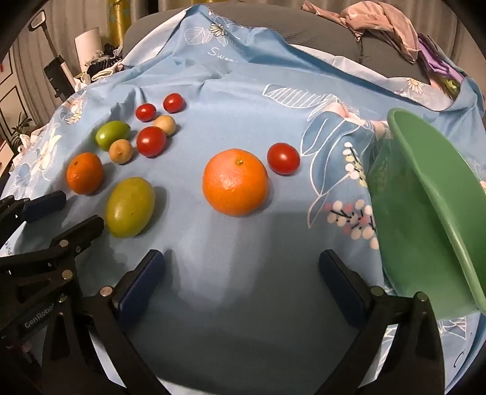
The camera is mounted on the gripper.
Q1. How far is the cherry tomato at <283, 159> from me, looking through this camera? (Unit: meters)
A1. 0.148 m

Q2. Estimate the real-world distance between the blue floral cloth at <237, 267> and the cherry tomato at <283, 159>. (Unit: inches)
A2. 3.6 in

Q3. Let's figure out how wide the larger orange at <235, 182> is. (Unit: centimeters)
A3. 4.3 cm

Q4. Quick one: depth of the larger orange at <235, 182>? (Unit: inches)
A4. 4.3 in

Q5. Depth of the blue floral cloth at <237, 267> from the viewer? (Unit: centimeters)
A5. 11.3 cm

